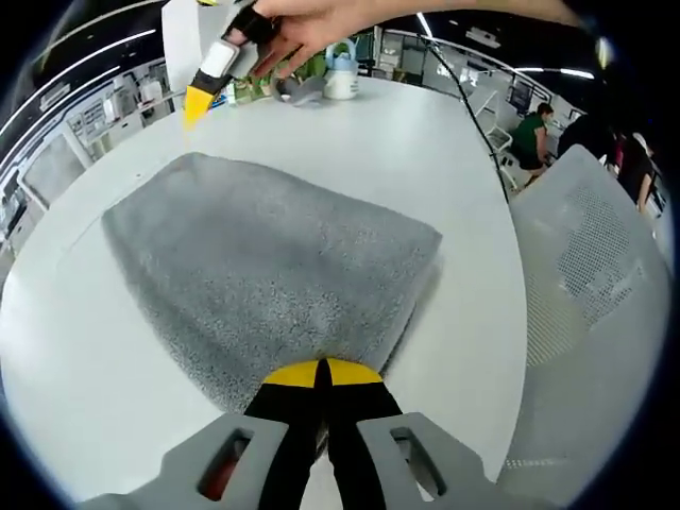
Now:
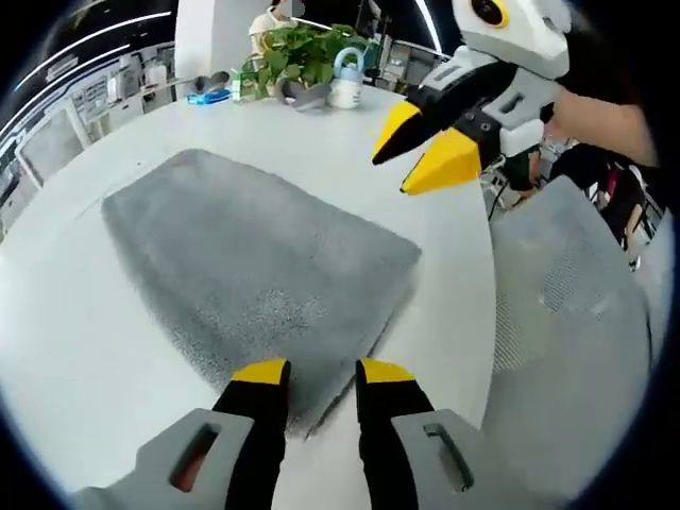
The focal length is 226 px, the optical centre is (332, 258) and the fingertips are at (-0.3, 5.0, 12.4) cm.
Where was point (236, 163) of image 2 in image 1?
[233, 161]
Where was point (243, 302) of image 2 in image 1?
[244, 307]
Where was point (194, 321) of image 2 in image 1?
[191, 330]
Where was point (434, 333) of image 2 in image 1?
[462, 326]
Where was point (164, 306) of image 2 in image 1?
[160, 315]
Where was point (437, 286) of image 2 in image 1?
[461, 273]
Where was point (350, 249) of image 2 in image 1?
[360, 239]
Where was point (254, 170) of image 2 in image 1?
[252, 166]
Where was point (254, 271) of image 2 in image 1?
[255, 272]
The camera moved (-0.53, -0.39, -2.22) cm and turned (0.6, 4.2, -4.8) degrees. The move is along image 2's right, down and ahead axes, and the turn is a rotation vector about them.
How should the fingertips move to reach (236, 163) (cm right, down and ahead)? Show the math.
Same point in image 1: (233, 161)
Lens distortion: noticeable, but triangulation still works here
Corrected for the turn = (233, 161) rotated by (-0.6, -4.2, 4.8) degrees = (222, 152)
Shift in x = 222 - 236 = -14 px
Pixels from centre = 222 - 332 = -110 px
Depth = (focal length · move right - pixels from centre · move ahead) / shift = (226 · (-0.53) - (-110) · (-2.22)) / (-14) = (-119.78 - 244.2) / (-14) = -363.98 / (-14) = 26.0 cm
Right of the camera ≈ -12.7 cm
Down from the camera ≈ -12.6 cm
From the fingertips = (right, down, depth) - fingertips = (-12.7, -12.6, 26.0) - (-0.3, 5.0, 12.4) = (-12.4, -17.6, 13.6) cm
Between the fingers? no
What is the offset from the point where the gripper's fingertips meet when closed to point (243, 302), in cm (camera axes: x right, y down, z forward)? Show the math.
Same point in image 1: (244, 307)
Lens distortion: small
Corrected for the turn = (244, 307) rotated by (-0.6, -4.2, 4.8) degrees = (220, 303)
Shift in x = 220 - 243 = -23 px
Pixels from centre = 220 - 332 = -112 px
Depth = (focal length · move right - pixels from centre · move ahead) / shift = (226 · (-0.53) - (-112) · (-2.22)) / (-23) = (-119.78 - 248.64) / (-23) = -368.42 / (-23) = 16.0 cm
Right of the camera ≈ -6.7 cm
Down from the camera ≈ 3.3 cm
From the fingertips = (right, down, depth) - fingertips = (-6.7, 3.3, 16.0) - (-0.3, 5.0, 12.4) = (-6.4, -1.7, 3.6) cm
Between the fingers? no
